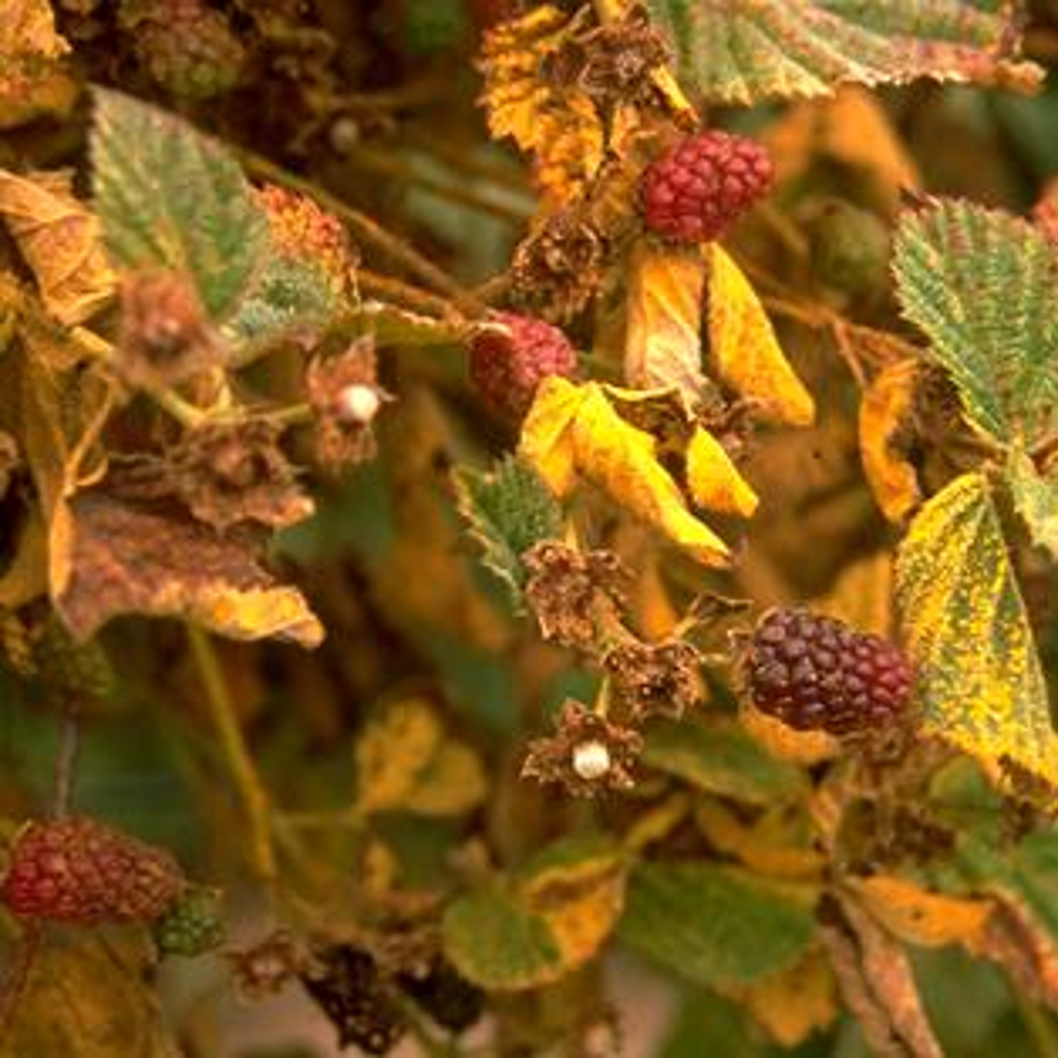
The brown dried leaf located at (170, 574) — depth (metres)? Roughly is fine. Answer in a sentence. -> The brown dried leaf located at (170, 574) is at a depth of 0.58 m.
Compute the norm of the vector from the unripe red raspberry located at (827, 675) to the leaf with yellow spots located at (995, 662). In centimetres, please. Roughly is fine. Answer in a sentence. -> The vector from the unripe red raspberry located at (827, 675) to the leaf with yellow spots located at (995, 662) has a length of 3 cm.
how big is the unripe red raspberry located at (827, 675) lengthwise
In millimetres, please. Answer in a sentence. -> From one end to the other, the unripe red raspberry located at (827, 675) is roughly 24 mm.
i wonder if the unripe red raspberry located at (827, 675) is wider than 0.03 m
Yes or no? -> No
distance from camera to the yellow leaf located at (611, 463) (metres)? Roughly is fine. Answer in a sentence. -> The estimated depth of the yellow leaf located at (611, 463) from the camera is 0.61 m.
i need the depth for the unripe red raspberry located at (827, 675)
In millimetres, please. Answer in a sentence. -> In camera coordinates, the unripe red raspberry located at (827, 675) has a depth of 615 mm.
